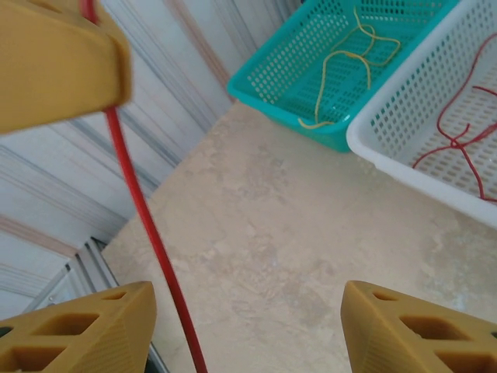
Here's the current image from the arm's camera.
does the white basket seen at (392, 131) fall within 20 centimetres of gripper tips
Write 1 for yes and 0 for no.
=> 0
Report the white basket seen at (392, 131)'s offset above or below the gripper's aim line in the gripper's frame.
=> 4.7 centimetres down
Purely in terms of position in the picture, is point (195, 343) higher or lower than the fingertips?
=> lower
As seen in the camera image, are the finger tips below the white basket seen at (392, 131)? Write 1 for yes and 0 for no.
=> 1
